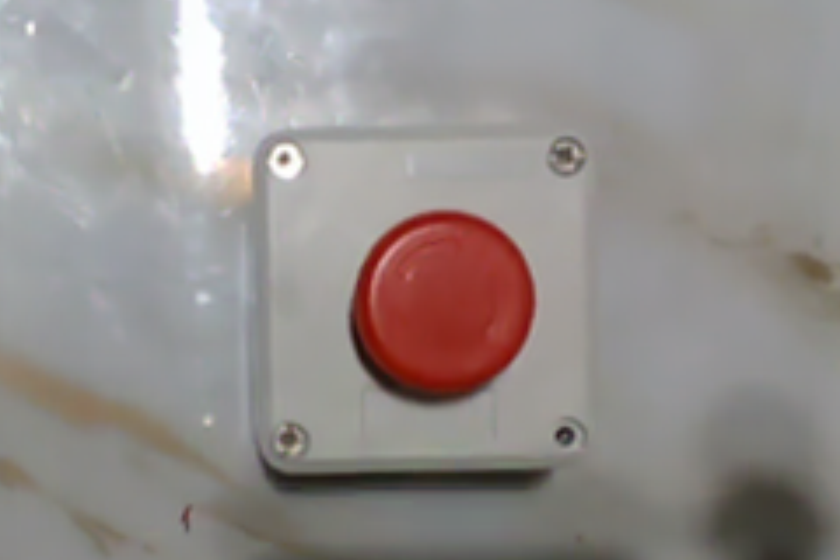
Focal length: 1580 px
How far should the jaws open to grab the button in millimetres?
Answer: 34 millimeters
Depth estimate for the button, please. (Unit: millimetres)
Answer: 304 millimeters
